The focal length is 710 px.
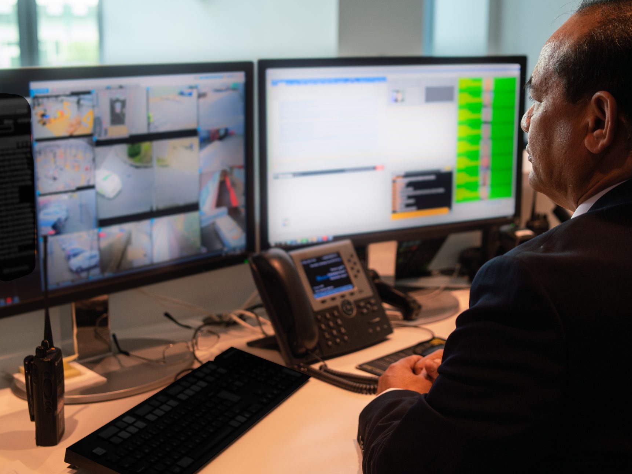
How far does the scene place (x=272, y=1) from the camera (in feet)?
8.79

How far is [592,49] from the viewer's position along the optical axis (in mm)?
802

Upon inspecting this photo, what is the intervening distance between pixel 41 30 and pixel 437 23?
237 centimetres

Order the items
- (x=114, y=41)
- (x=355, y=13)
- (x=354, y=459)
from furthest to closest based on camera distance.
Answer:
(x=114, y=41) > (x=355, y=13) > (x=354, y=459)

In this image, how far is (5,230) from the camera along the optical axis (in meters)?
1.10

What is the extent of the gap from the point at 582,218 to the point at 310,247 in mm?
723

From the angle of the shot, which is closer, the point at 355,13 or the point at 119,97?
the point at 119,97

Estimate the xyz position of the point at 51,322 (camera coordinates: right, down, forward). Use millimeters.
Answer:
(-502, 163, 1353)

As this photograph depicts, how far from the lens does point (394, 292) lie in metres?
1.60

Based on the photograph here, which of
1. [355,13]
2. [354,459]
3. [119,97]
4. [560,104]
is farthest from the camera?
[355,13]

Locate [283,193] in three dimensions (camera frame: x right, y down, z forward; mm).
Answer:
(-67, -91, 1482)

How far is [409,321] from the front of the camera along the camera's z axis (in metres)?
1.57

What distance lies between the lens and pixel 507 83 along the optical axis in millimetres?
1699

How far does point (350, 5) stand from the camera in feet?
6.82

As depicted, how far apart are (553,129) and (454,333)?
0.28 m

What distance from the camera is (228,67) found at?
52.7 inches

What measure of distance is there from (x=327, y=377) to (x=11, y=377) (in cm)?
55

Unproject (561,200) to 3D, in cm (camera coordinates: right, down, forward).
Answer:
(32, -5, 94)

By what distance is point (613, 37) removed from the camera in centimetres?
79

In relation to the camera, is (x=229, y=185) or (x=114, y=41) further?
(x=114, y=41)

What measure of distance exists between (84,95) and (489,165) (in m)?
0.98

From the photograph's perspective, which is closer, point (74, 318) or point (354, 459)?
point (354, 459)

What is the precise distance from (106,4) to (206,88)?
8.40 feet
